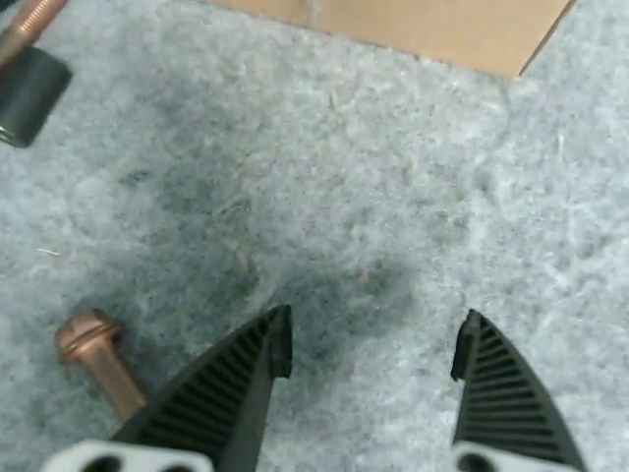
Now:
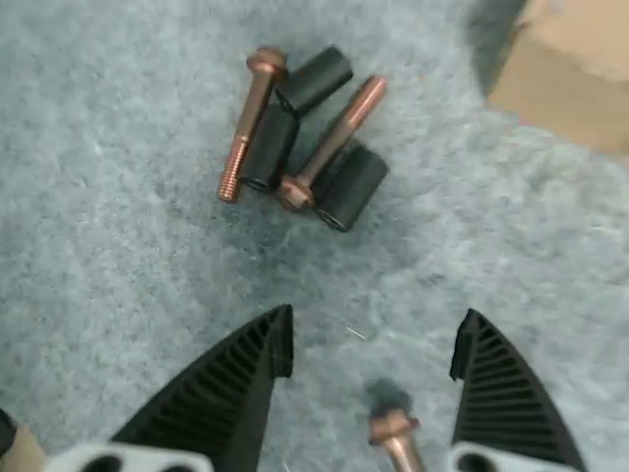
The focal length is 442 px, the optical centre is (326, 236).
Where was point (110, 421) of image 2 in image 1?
out of view
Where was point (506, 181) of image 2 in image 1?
[205, 65]
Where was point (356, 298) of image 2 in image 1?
[48, 215]
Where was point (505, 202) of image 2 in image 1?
[206, 84]
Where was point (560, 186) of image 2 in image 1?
[260, 59]
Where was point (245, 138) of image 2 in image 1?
out of view
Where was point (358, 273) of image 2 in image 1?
[48, 188]
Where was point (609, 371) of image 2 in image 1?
[329, 223]
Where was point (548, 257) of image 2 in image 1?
[255, 128]
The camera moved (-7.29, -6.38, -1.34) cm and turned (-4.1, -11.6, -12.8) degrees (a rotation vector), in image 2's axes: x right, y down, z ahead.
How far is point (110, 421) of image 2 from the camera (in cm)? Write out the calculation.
Match in image 1: out of view, so can't triangulate
Depth: about 18.6 cm
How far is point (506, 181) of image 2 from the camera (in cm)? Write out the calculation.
Match in image 1: (205, 65)
Lens distortion: small
Without the rotation = (205, 65) rotated by (4.1, 11.6, 12.8) degrees = (338, 20)
Shift in x = 338 - 506 = -168 px
Pixels from centre = 338 - 326 = 12 px
Depth = (focal length * move right - pixels from centre * move ahead) / shift = (442 * (-7.29) - 12 * (-1.34)) / (-168) = (-3222.18 - (-16.08)) / (-168) = -3206.1 / (-168) = 19.1 cm
